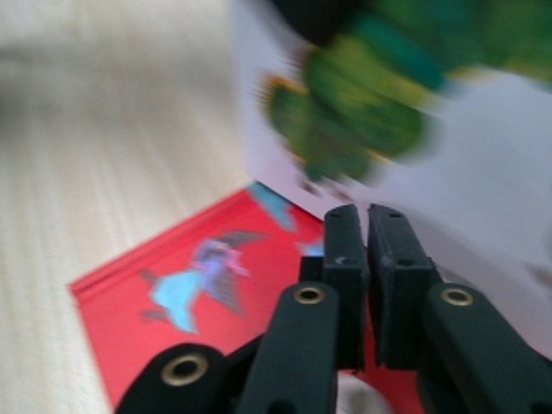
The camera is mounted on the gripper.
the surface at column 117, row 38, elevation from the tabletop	0.0 in
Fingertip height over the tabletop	1.1 in
